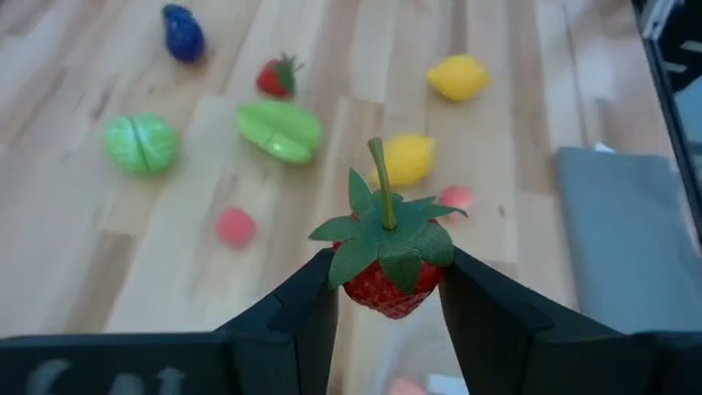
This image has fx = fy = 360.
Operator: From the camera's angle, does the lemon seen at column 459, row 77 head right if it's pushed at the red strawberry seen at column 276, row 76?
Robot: no
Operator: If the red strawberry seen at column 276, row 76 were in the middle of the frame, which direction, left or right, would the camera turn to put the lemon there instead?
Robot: right
